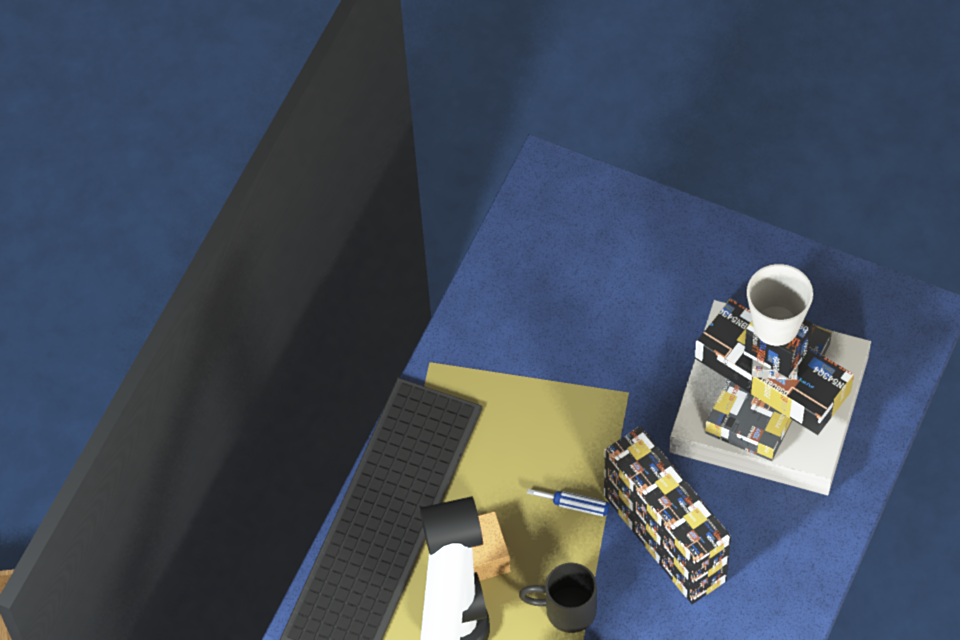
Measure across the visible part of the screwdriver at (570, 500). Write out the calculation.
Real size ≈ 11.7 cm
Edge pixels: (527, 491), (608, 509)
Size in the image = sqrt((608 - 527)^2 + (509 - 491)^2) = 83 px
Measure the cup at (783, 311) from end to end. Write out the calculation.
Real size ≈ 10.3 cm
Edge pixels: (774, 265), (789, 341)
Size in the image = sqrt((789 - 774)^2 + (341 - 265)^2) = 77 px
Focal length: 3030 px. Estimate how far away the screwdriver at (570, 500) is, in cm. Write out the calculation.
Depth = focal length * real size / size in the image = 3030 * 11.7 / 83 = 427.1 cm
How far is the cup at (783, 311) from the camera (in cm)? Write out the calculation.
Depth = focal length * real size / size in the image = 3030 * 10.3 / 77 = 405.3 cm
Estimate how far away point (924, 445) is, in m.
5.166
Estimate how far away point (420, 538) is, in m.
4.210
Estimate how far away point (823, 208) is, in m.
5.393
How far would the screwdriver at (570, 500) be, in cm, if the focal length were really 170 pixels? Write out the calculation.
Depth = focal length * real size / size in the image = 170 * 11.7 / 83 = 24.0 cm
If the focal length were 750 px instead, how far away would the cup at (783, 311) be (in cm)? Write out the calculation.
Depth = focal length * real size / size in the image = 750 * 10.3 / 77 = 100.3 cm
